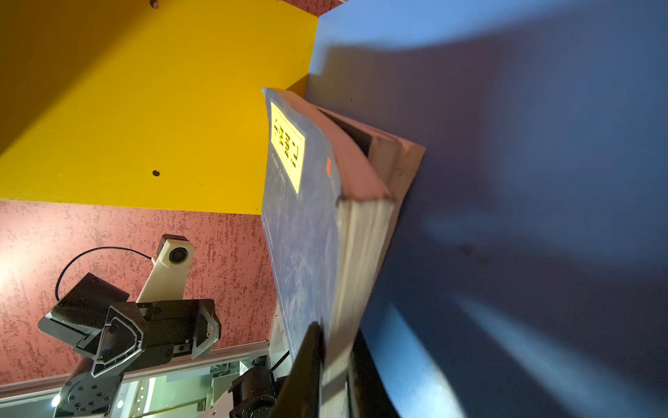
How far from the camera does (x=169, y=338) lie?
0.983 feet

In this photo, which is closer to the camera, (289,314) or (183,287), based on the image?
(289,314)

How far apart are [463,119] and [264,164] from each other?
0.218 meters

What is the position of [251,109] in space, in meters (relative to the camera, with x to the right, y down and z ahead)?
(-0.079, -0.087, 0.236)

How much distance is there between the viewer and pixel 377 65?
0.426ft

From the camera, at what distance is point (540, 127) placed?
0.061 metres

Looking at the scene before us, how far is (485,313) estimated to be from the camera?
71 mm

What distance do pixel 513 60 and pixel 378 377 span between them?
0.094m

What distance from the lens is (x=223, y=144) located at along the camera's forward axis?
239 mm

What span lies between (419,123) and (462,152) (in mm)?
26

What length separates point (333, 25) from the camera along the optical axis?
0.633 ft

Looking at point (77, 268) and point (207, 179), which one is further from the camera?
point (77, 268)

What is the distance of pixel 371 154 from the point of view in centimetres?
9.1

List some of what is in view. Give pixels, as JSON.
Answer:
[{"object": "top navy book", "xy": [307, 224]}]

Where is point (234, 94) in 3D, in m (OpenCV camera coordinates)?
(-0.091, -0.097, 0.225)

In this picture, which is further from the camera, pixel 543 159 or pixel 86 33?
pixel 86 33

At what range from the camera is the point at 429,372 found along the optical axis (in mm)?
88
